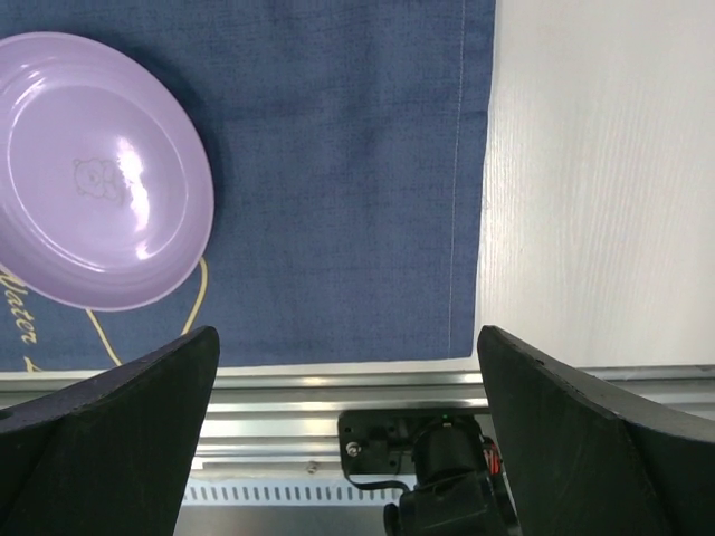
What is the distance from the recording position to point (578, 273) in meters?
0.349

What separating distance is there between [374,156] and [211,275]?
16.4cm

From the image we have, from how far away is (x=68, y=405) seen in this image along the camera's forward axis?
0.079m

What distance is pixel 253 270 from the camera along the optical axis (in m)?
0.359

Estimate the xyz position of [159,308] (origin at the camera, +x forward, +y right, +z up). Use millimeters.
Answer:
(374, -170, -32)

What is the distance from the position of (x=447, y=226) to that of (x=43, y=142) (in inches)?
12.25

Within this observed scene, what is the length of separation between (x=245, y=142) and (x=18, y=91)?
16.2cm

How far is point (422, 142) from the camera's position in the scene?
31.5 cm

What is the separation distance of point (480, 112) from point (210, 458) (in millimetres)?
400

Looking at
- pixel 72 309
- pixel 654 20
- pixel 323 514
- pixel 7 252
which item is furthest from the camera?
pixel 323 514

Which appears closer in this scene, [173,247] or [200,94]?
[200,94]

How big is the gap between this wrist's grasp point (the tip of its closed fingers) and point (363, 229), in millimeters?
200

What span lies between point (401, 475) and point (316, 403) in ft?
0.345

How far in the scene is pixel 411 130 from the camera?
1.025 feet

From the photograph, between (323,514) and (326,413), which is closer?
(326,413)

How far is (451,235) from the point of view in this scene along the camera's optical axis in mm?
340

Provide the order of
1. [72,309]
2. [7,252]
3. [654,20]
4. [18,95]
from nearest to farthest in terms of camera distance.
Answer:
[654,20]
[18,95]
[7,252]
[72,309]

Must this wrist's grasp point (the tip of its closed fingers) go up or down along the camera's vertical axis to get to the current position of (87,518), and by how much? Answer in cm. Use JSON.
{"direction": "down", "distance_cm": 2.3}

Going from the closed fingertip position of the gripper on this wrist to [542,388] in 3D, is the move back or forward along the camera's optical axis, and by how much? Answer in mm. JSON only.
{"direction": "back", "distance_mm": 50}

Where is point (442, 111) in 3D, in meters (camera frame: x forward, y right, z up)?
(0.307, 0.060, 0.113)

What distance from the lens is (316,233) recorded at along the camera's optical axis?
34.4 cm

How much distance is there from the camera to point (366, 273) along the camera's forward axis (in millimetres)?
355

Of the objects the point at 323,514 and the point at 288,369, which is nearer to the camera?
the point at 288,369

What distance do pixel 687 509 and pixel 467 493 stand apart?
0.841 ft

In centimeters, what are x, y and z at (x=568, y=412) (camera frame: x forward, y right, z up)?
(8.8, 4.3, -2.9)

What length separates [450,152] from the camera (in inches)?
12.47

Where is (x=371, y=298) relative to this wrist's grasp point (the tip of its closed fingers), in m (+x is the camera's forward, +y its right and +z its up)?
(0.213, 0.015, -0.002)
